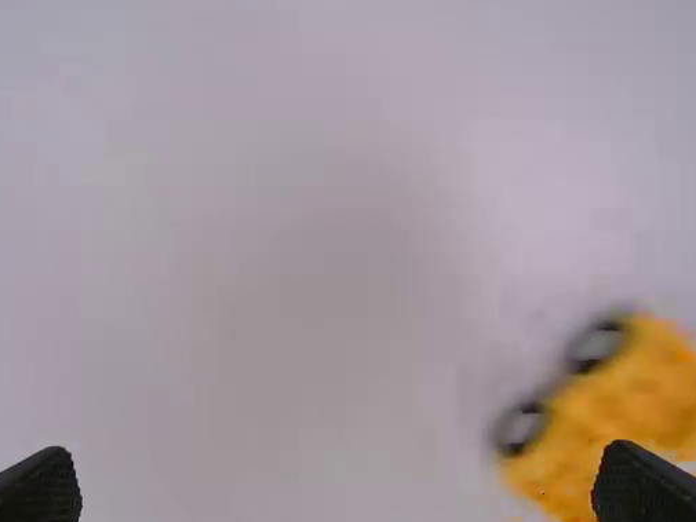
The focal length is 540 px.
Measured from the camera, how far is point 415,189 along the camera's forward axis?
0.242 meters

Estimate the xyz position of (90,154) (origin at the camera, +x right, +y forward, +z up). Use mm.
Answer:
(-125, 258, 51)

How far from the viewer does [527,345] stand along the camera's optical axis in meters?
0.244

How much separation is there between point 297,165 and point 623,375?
0.540 ft

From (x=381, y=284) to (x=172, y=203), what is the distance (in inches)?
4.18

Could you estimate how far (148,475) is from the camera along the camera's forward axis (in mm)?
275

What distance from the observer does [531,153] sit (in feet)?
0.768

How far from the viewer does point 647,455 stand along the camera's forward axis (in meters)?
0.084

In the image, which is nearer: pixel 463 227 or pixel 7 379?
pixel 463 227

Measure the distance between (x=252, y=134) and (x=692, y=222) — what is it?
195mm

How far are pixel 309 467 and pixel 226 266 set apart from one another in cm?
10.8

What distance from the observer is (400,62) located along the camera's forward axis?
0.236m

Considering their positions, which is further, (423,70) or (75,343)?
(75,343)

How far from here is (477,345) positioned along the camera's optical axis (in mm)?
247

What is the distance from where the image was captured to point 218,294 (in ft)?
0.847

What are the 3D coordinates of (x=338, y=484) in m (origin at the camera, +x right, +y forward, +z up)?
(-0.005, 0.263, -0.111)

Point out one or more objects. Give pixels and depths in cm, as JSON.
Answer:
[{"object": "yellow car", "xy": [636, 419], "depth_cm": 22.1}]

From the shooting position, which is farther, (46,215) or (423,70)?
(46,215)
